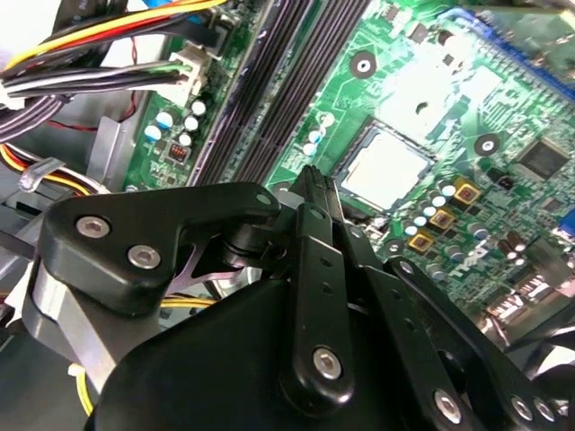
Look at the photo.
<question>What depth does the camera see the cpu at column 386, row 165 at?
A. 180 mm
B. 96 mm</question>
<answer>A.</answer>
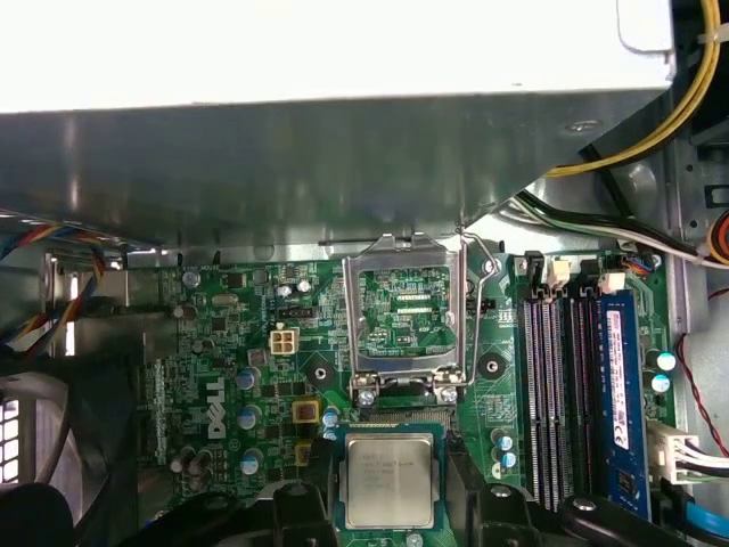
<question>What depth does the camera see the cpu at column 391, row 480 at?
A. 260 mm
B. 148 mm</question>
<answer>B.</answer>
